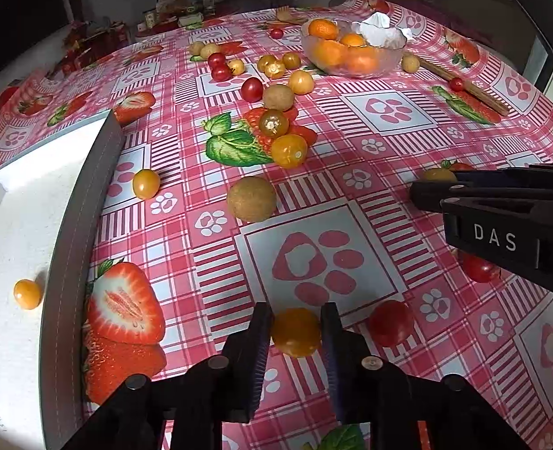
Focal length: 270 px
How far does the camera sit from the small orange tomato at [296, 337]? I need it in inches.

Maybe 4.2 inches.

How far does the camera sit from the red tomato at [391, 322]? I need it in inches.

Maybe 4.1 inches.

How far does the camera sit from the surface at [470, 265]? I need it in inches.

Maybe 4.8 inches.

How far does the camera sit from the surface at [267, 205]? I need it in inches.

Maybe 5.7 inches.

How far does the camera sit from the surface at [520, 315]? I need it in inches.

Maybe 4.3 inches.

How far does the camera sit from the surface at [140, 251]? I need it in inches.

Maybe 6.1 inches.

